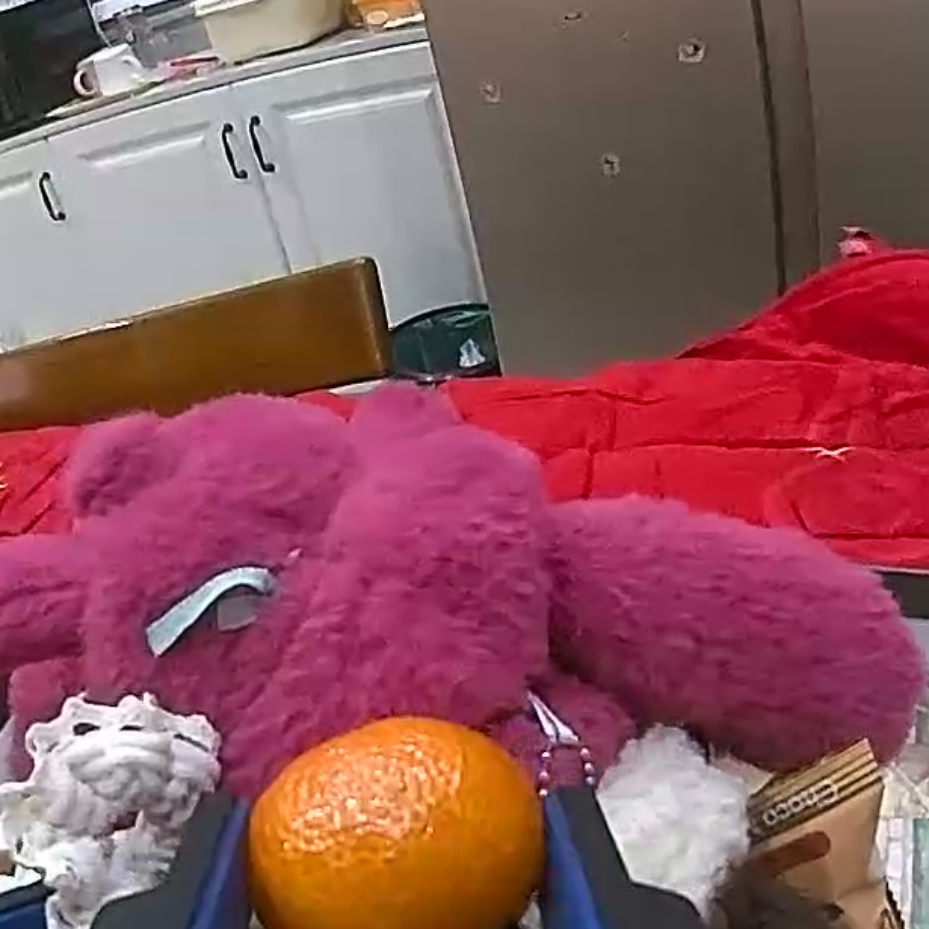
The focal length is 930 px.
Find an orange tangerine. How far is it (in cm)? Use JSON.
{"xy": [398, 848], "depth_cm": 10.4}
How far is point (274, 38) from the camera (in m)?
1.474
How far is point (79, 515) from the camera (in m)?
0.166
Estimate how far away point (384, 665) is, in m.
0.147
